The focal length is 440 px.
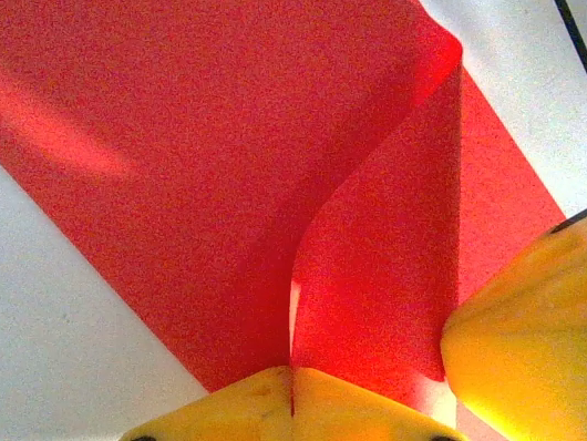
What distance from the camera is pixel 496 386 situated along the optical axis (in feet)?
0.262

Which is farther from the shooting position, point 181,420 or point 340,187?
point 340,187

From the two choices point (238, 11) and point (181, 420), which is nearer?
point (181, 420)

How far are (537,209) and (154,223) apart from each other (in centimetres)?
9.8

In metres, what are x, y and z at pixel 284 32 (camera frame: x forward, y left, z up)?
(0.099, 0.002, 0.042)

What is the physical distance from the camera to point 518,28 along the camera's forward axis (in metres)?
0.120

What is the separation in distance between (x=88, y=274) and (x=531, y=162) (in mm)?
112

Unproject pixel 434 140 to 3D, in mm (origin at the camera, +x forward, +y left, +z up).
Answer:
(109, -35, 20)

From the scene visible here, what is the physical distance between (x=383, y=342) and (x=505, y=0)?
9.6cm

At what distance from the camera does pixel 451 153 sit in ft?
0.362

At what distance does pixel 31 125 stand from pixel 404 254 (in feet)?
0.271

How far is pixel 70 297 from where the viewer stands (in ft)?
0.271

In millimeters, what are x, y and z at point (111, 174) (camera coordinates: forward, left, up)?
(86, 36, 9)

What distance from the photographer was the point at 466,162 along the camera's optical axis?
0.112 m

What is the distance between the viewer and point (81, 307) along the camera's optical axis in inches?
3.27

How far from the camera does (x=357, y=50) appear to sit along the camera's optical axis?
0.104 m

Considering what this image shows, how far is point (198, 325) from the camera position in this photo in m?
0.090

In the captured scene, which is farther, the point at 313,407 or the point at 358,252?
the point at 358,252

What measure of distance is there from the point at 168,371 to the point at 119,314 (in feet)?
0.051

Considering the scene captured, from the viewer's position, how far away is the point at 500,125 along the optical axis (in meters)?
0.116

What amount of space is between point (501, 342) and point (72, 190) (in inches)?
3.30
